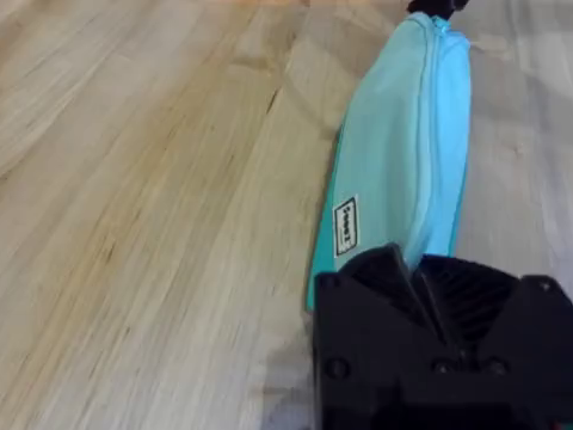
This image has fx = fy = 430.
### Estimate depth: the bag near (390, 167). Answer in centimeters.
Measured from the camera, the bag near (390, 167) is 22cm away.

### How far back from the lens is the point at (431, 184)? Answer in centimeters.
Along the camera's viewing axis, the point at (431, 184) is 20cm out.

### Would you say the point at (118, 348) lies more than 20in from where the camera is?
No.

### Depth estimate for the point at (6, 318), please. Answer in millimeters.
The point at (6, 318) lies at roughly 235mm from the camera.

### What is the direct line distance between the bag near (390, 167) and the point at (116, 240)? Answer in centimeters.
The segment joining the bag near (390, 167) and the point at (116, 240) has a length of 17cm.

